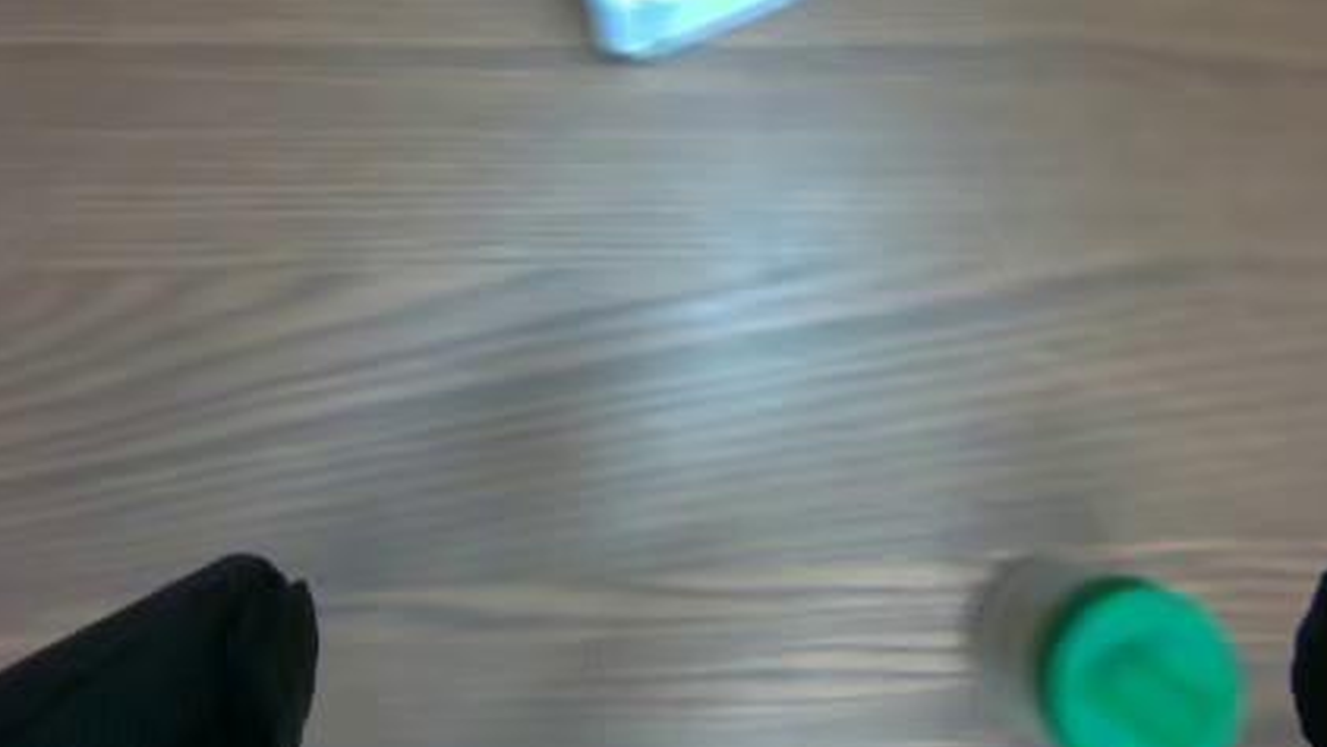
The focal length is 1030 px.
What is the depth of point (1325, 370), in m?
0.45
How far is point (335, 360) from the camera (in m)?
0.39
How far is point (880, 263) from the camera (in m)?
0.43
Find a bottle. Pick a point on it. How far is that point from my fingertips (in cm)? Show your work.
Where the fingertips would meet: pixel (774, 616), depth: about 9.5 cm
Bottle: pixel (1107, 660), depth: about 33.2 cm
Ahead = object depth - fingertip depth = 33.2 - 9.5 = 23.7 cm
Right of the fingertips: about 10.6 cm
Down from the fingertips: about 9.8 cm
Total distance = sqrt(ahead^2 + right^2 + down^2) = sqrt(23.7^2 + 10.6^2 + 9.8^2) = 27.8 cm
